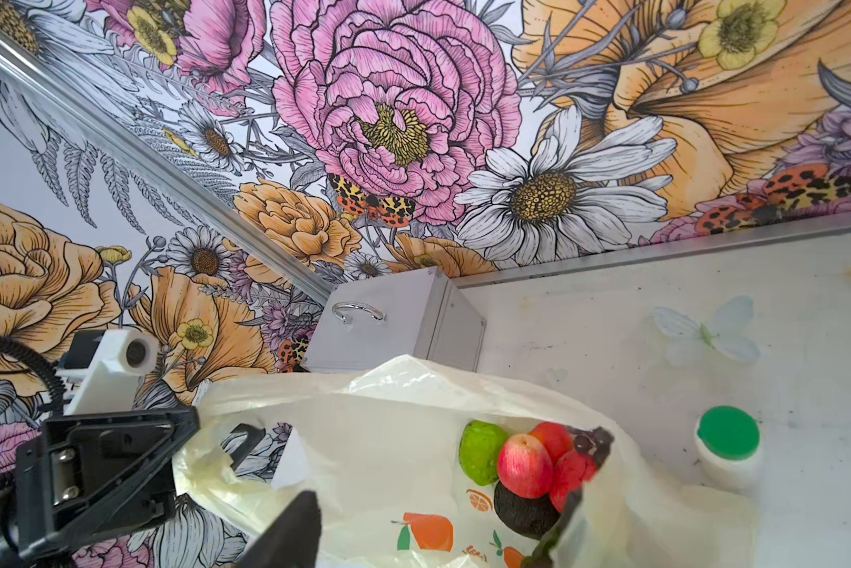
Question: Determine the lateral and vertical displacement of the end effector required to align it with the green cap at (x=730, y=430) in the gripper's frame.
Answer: 25 cm to the right; 13 cm down

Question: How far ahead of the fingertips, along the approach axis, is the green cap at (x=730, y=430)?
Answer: 16 cm

